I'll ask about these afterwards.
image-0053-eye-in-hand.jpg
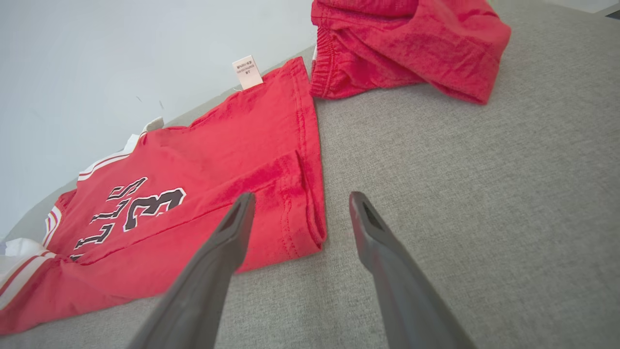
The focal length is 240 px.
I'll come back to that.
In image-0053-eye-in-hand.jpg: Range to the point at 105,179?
31.1 cm
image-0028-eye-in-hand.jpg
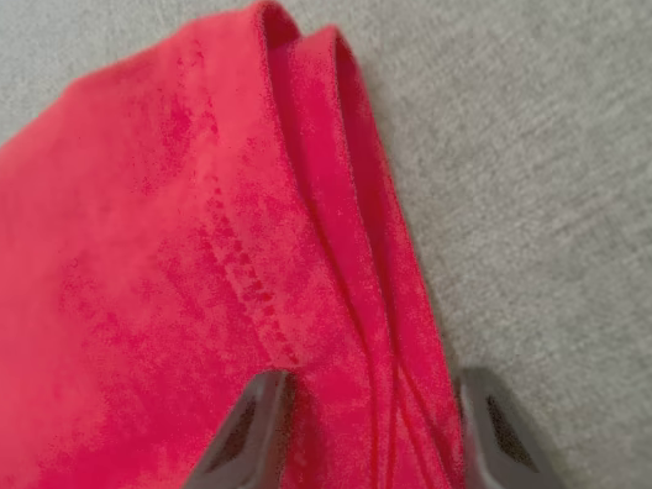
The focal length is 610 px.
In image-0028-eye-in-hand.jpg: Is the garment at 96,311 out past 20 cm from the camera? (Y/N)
N
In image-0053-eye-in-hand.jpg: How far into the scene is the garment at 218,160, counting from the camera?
23.7 cm
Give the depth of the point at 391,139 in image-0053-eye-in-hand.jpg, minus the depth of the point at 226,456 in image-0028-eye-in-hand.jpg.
7.8 cm
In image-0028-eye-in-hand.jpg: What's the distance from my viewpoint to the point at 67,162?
12.8 cm
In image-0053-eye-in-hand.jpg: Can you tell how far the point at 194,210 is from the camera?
19.3 cm
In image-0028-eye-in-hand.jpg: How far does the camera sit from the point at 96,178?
12.4 cm
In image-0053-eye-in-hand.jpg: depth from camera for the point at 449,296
10.4 cm
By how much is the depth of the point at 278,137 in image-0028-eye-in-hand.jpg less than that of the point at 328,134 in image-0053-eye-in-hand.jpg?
9.0 cm
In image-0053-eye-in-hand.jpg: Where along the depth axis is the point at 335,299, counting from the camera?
12.4 cm
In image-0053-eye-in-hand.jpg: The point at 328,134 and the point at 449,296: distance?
14.0 cm
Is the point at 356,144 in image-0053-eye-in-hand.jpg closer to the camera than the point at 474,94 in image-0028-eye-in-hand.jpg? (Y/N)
N
